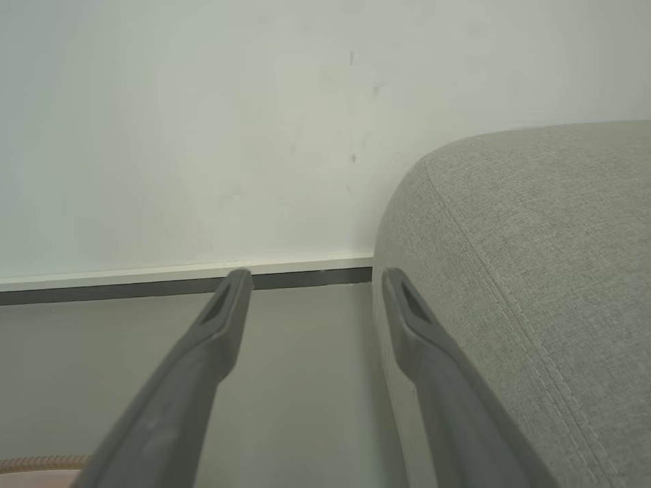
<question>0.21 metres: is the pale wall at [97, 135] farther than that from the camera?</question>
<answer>yes</answer>
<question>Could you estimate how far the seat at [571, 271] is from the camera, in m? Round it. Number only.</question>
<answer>0.17</answer>
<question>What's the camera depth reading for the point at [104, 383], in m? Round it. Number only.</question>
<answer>0.51</answer>
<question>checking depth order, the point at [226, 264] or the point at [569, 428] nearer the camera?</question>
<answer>point at [569, 428]</answer>
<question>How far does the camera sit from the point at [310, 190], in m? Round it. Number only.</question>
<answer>0.50</answer>
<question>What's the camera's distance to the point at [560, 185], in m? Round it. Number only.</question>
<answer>0.22</answer>
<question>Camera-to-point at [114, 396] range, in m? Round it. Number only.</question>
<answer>0.49</answer>
